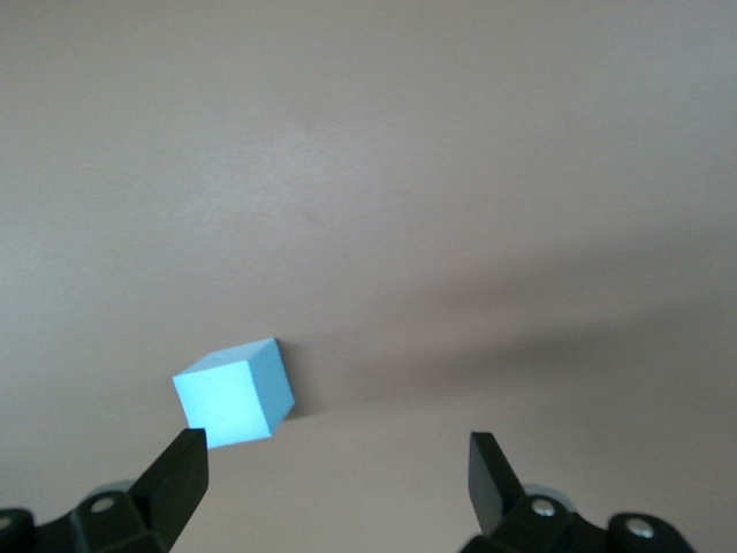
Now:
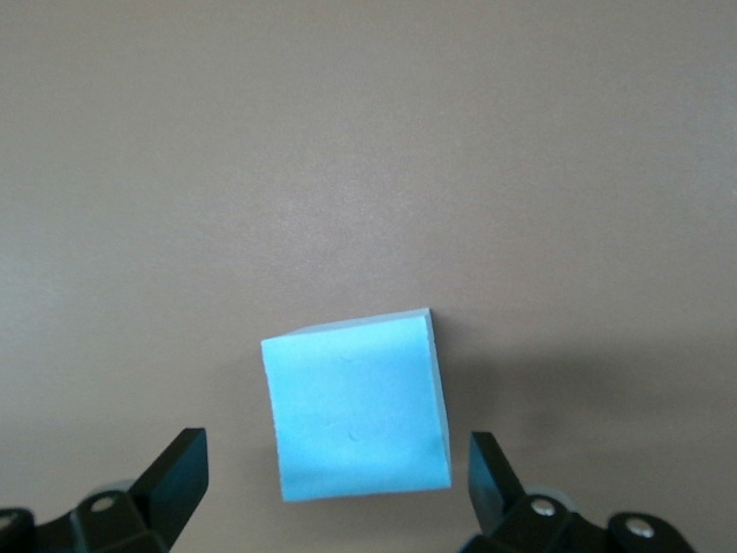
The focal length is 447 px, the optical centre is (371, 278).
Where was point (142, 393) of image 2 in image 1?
[123, 401]
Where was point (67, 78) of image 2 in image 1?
[35, 215]
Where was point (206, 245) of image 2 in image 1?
[143, 314]
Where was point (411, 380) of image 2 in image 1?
[244, 393]
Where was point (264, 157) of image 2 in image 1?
[167, 258]
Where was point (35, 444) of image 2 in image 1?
[66, 435]
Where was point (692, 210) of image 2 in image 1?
[409, 273]
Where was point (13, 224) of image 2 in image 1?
[22, 309]
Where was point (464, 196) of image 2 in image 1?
[285, 274]
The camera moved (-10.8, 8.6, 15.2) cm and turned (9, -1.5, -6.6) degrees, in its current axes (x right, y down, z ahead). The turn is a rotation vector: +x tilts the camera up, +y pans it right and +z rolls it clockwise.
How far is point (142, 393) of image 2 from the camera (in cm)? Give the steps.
Same point in image 1: (123, 401)
Lens distortion: small
Corrected for the turn = (123, 401) rotated by (-9, 1.5, 6.6) degrees = (109, 447)
Shift in y = 447 - 393 = 54 px
Pixels from centre = 447 - 278 = 169 px
Depth = (focal length · move down - pixels from centre · move ahead) / shift = (447 · 8.6 - 169 · 15.2) / 54 = (3844.2 - 2568.8) / 54 = 1275.4 / 54 = 23.6 cm
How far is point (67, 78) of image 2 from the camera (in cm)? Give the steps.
Same point in image 1: (35, 215)
Lens distortion: small
Corrected for the turn = (35, 215) rotated by (-9, 1.5, 6.6) degrees = (63, 250)
Shift in y = 250 - 78 = 172 px
Pixels from centre = 250 - 278 = -28 px
Depth = (focal length · move down - pixels from centre · move ahead) / shift = (447 · 8.6 - (-28) · 15.2) / 172 = (3844.2 - (-425.6)) / 172 = 4269.8 / 172 = 24.8 cm
